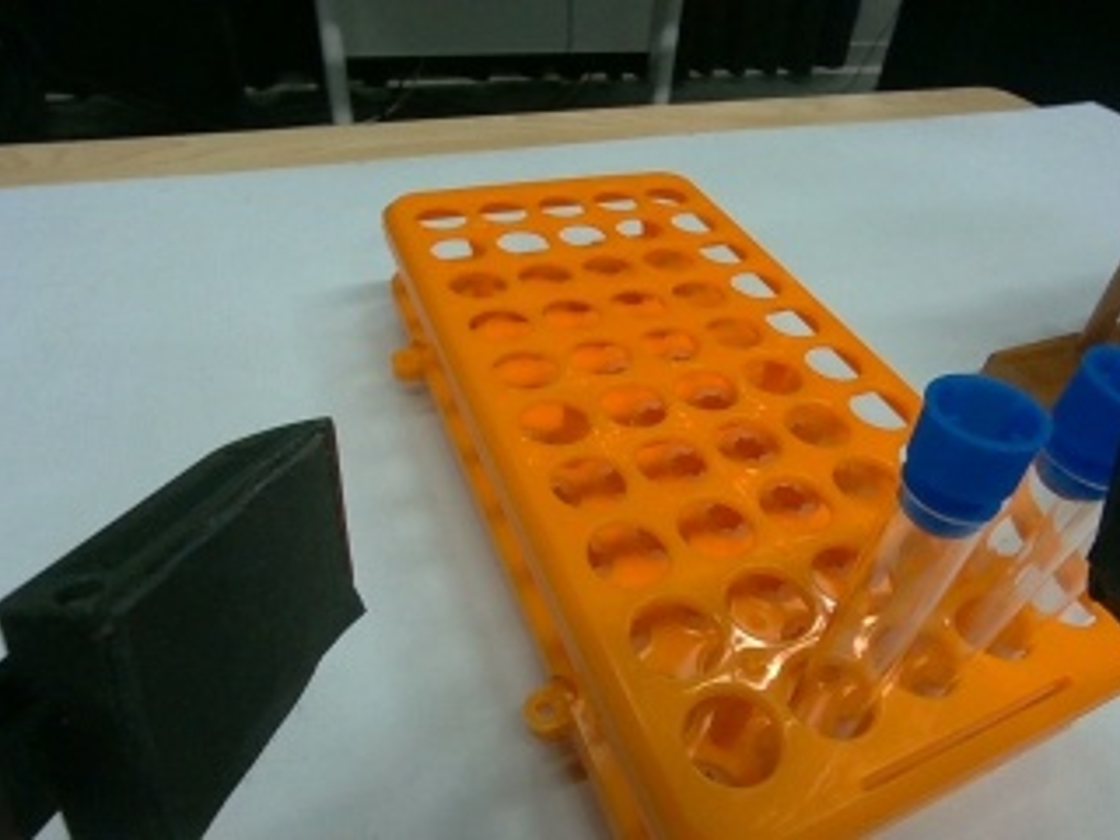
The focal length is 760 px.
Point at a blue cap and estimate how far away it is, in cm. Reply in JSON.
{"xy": [978, 432], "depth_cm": 10.2}
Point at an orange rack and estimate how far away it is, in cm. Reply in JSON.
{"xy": [677, 414], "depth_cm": 20.4}
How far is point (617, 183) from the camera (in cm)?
30.5
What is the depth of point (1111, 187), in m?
0.503
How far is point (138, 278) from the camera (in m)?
0.299
